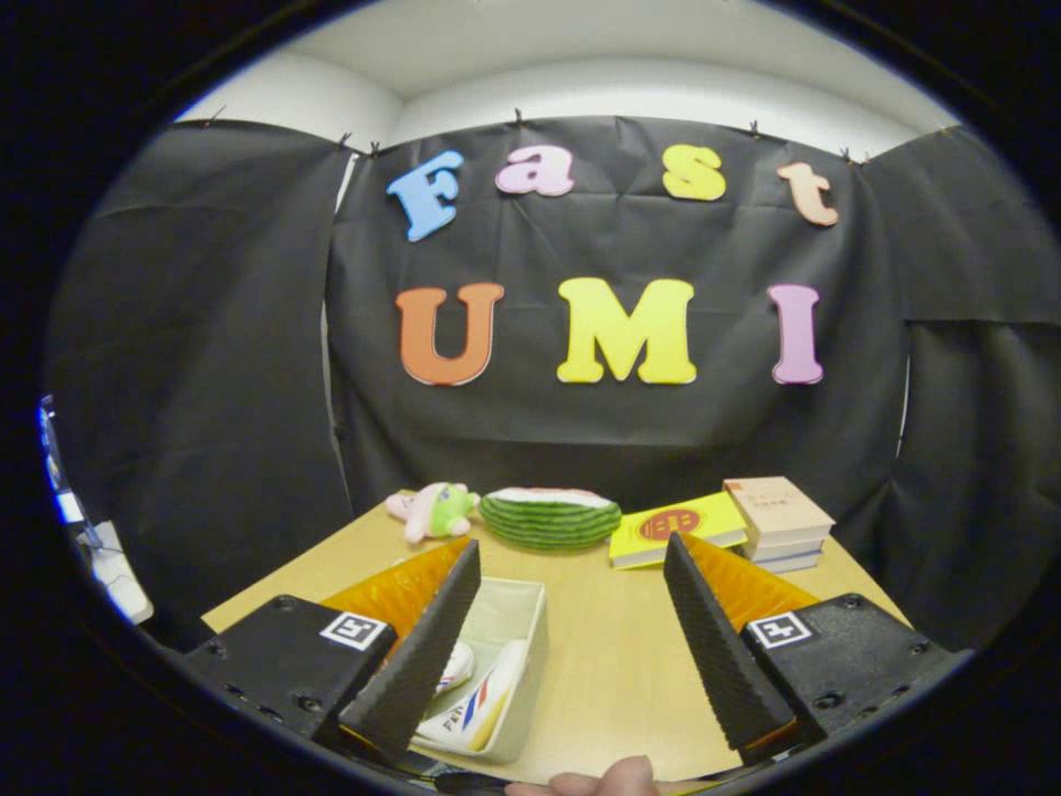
> Estimate how far from the lens the watermelon toy seen at x=540, y=517 is. Measure in mm. Return JSON.
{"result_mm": 651}
> I need the actual distance from the watermelon toy seen at x=540, y=517 to the yellow book seen at x=707, y=517, not the on-screen one. Measure in mm. Return JSON.
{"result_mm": 321}
> How much length does the watermelon toy seen at x=540, y=517 have, in mm? Return JSON.
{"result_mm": 274}
